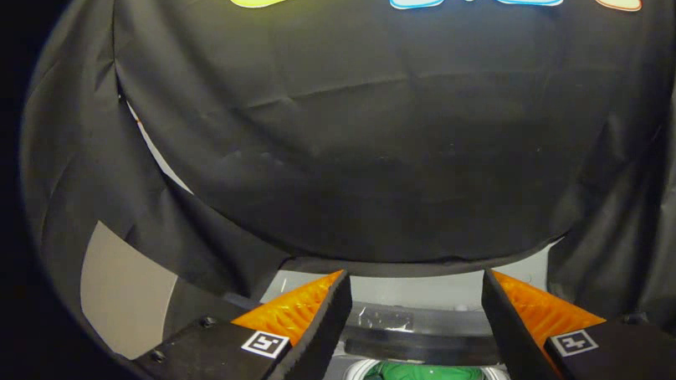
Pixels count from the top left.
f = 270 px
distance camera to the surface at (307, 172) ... 84.2 centimeters
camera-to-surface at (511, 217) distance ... 80.6 centimeters
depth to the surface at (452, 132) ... 60.4 centimeters
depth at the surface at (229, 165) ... 88.1 centimeters
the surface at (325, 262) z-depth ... 130.0 centimeters
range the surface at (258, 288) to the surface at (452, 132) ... 126.0 centimeters
